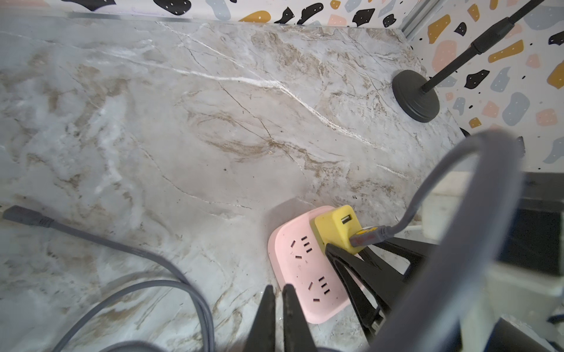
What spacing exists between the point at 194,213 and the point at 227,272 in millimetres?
68

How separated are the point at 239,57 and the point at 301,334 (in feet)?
1.093

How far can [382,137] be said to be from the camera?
351 mm

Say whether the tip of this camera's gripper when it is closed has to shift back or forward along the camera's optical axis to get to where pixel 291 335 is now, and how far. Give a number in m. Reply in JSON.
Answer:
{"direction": "back", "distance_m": 0.031}

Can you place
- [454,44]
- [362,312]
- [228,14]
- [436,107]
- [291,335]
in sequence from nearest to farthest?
1. [291,335]
2. [362,312]
3. [228,14]
4. [436,107]
5. [454,44]

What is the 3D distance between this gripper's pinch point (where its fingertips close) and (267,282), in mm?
129

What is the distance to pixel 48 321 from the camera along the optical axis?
6.02 inches

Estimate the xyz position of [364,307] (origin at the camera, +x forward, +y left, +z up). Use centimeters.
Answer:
(16.8, -7.3, -9.9)

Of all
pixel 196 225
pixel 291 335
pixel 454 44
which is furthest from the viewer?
pixel 454 44

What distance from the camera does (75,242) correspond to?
0.566ft

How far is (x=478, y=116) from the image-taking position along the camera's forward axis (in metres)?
0.460

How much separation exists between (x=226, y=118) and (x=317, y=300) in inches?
8.95

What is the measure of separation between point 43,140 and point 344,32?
19.74 inches

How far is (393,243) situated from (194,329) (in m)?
0.192

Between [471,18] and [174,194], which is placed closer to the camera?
[174,194]

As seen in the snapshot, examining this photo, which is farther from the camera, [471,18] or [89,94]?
[471,18]

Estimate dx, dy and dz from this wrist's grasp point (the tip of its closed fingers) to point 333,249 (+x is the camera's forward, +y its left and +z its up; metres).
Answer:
(0.091, -0.052, -0.008)

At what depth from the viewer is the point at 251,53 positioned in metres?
0.313

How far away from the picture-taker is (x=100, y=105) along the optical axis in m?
0.215

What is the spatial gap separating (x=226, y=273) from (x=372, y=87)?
402 mm

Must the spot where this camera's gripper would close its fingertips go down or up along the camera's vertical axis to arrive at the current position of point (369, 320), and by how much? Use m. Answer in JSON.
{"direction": "down", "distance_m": 0.054}

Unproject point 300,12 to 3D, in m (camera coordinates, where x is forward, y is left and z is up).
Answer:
(0.386, -0.042, 0.312)

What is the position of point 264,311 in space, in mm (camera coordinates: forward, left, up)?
(76, 5, -46)

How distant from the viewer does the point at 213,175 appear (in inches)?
9.11

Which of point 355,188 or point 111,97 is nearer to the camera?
point 111,97

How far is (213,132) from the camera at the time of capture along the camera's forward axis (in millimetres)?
248

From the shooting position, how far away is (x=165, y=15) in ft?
0.974
